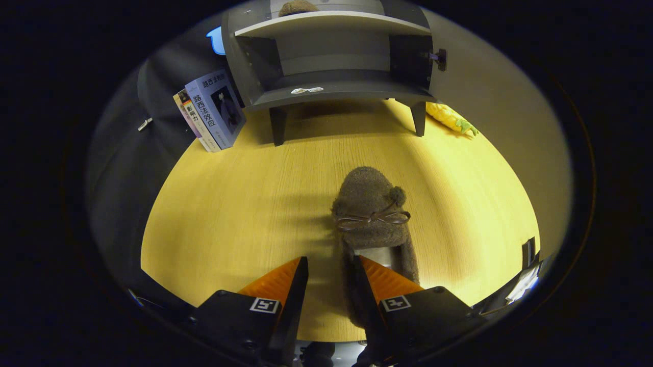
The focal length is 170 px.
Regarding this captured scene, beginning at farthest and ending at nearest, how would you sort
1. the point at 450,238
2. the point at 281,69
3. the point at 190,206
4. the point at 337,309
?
the point at 281,69 → the point at 190,206 → the point at 450,238 → the point at 337,309

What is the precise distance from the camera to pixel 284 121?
0.331m

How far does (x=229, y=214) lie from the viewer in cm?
25.1

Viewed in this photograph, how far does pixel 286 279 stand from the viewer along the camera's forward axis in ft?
0.342

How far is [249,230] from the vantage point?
0.232m

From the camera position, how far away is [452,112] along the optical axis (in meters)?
0.294

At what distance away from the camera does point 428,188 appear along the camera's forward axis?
0.812 ft

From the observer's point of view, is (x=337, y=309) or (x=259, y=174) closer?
(x=337, y=309)

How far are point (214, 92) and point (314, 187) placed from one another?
36.5 centimetres

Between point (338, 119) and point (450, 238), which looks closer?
point (450, 238)

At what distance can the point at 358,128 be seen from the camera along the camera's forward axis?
35.4 cm

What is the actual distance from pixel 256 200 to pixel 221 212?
7.8cm

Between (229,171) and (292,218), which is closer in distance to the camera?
(292,218)

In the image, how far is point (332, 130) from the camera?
0.356 meters

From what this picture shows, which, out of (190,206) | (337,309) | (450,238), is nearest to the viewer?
(337,309)

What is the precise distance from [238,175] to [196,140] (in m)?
0.376

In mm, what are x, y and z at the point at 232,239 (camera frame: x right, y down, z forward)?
(-158, 91, 224)

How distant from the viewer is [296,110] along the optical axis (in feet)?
1.427

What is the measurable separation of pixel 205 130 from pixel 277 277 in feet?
1.353

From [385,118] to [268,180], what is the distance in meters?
0.328

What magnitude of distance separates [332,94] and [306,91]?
0.047m

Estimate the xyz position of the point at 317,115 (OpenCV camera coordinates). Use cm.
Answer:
(-3.7, -22.6, 40.2)

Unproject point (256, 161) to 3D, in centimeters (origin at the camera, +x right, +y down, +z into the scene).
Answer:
(-15.4, -6.8, 32.0)
